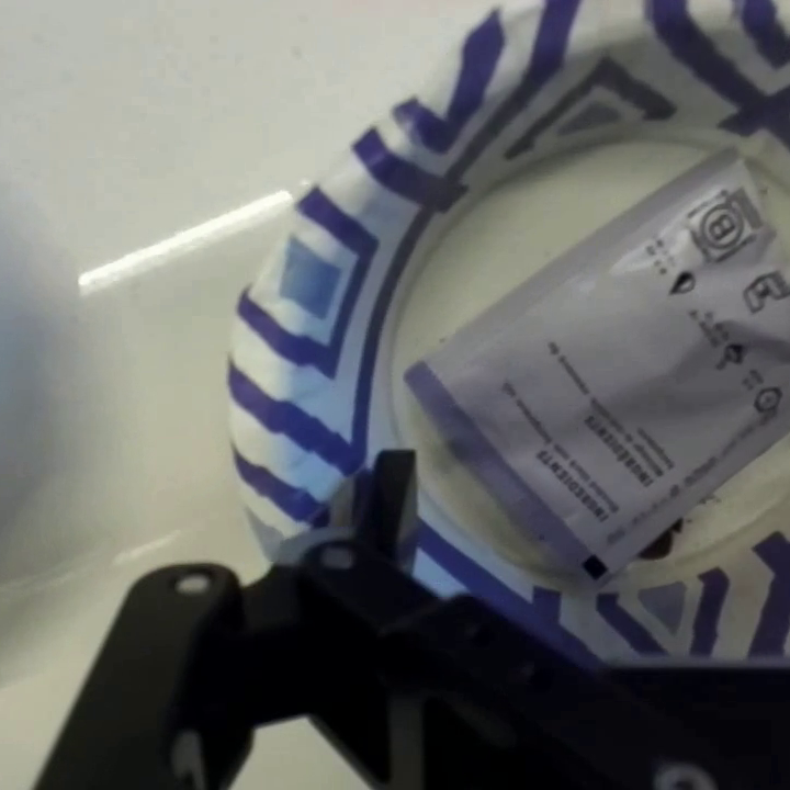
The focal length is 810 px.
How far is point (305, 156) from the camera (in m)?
0.150
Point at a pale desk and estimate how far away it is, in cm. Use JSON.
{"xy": [133, 132], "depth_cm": 14.6}
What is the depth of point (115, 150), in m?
0.147
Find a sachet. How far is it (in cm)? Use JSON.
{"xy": [616, 374], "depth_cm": 16.4}
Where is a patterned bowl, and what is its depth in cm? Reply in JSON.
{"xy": [297, 275], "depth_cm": 12.3}
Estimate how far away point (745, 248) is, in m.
0.153
